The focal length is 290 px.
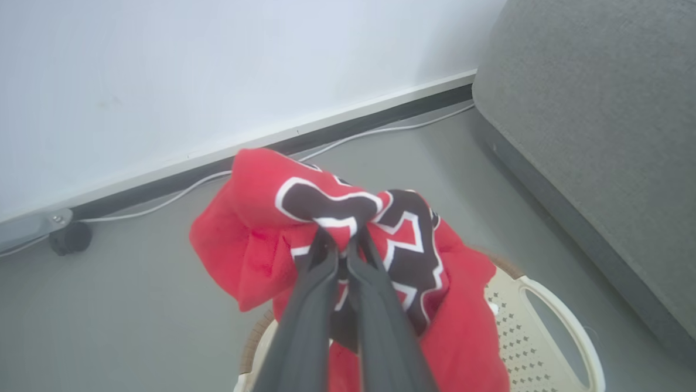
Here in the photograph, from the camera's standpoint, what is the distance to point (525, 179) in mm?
465

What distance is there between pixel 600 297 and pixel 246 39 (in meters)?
0.645

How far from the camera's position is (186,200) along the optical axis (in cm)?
57.4

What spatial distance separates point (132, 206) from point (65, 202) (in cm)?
10.6

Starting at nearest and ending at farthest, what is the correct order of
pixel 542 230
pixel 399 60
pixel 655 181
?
pixel 655 181
pixel 542 230
pixel 399 60

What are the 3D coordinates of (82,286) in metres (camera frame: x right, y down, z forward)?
(-0.474, 0.161, 0.489)

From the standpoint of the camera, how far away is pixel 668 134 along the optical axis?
24.3 centimetres

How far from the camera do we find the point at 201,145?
1.777ft

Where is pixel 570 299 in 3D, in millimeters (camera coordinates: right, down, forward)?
(328, 152, 403)

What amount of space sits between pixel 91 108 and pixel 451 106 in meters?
0.683

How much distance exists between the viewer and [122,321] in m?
0.448

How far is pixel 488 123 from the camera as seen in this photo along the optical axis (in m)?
0.479

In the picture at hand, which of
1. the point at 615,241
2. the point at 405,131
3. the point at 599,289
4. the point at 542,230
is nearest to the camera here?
the point at 615,241

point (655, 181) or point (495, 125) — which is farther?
point (495, 125)

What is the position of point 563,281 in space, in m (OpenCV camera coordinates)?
(0.327, 0.130, 0.419)

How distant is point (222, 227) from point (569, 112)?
39.6 cm

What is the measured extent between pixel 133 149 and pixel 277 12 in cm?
34.1

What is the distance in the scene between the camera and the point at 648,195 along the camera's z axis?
271mm

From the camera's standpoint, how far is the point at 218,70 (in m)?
0.446

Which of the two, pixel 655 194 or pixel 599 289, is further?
pixel 599 289

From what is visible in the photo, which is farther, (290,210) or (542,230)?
(542,230)

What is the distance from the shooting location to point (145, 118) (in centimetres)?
46.1

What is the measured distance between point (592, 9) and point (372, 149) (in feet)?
1.302
